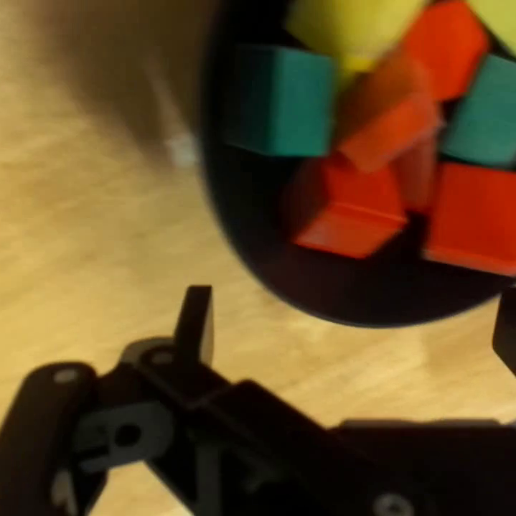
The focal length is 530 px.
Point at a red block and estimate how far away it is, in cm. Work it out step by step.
Location: (484, 221)
Edge pixels: (475, 268), (495, 169)
Span in the image = sqrt((495 - 475)**2 + (268 - 169)**2) = 101 px
Actual span ~ 4.1 cm
Distance from the camera = focal length * actual span / span in the image = 530 * 4.1 / 101 = 21.5 cm
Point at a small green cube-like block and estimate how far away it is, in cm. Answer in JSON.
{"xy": [501, 110], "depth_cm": 20.2}
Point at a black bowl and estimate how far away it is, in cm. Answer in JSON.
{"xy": [392, 289], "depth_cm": 22.9}
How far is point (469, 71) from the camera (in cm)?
19.8
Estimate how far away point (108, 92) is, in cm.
20.3
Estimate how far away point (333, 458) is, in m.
0.077
